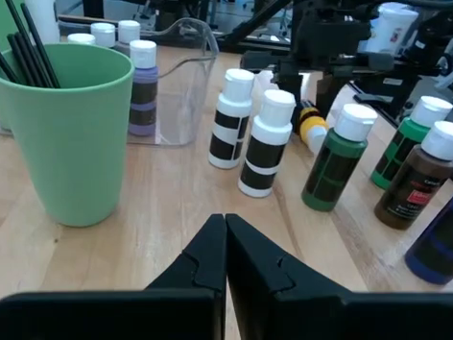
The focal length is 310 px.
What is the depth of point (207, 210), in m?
0.28
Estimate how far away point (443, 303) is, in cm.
3.5
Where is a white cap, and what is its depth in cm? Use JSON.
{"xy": [447, 138], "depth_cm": 23.7}
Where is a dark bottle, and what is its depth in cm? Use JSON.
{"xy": [428, 167], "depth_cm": 25.1}
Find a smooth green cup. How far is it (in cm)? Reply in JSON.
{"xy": [68, 120], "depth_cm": 18.1}
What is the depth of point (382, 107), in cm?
53.0
